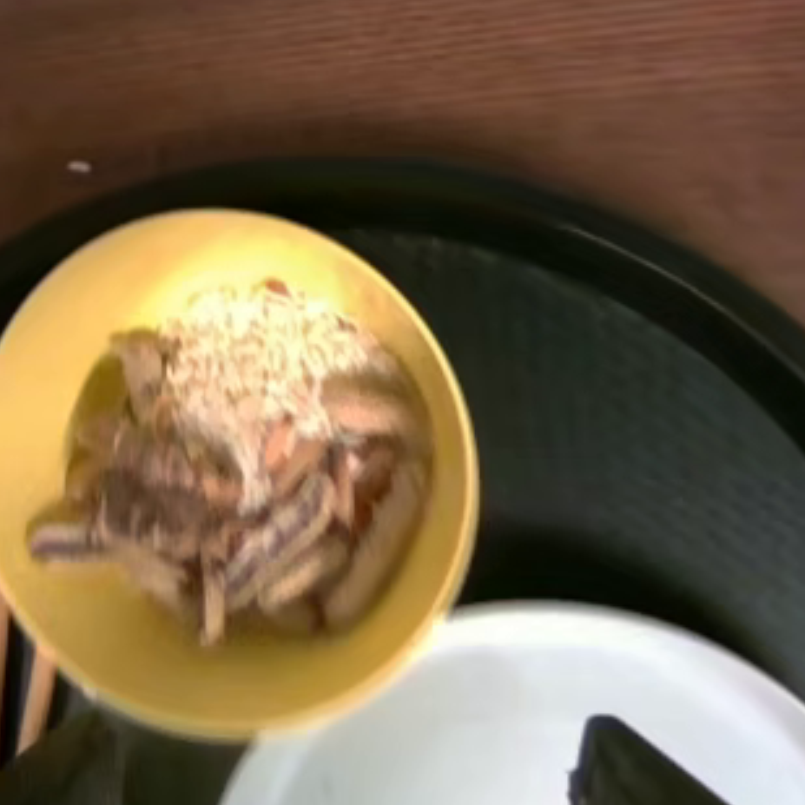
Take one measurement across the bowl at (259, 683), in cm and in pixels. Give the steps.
Physical size ≈ 12.2 cm
Edge pixels: (31, 295), (414, 653)
Apparent size = √((414 − 31)² + (653 − 295)²) = 524 px
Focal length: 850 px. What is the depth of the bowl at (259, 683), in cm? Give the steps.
Depth = focal length × physical size ÷ apparent size = 850 × 12.2 ÷ 524 = 19.8 cm
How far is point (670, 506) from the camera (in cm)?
22.4
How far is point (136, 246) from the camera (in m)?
0.20
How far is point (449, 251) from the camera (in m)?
0.23
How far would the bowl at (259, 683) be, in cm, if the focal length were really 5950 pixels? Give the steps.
Depth = focal length × physical size ÷ apparent size = 5950 × 12.2 ÷ 524 = 138.5 cm
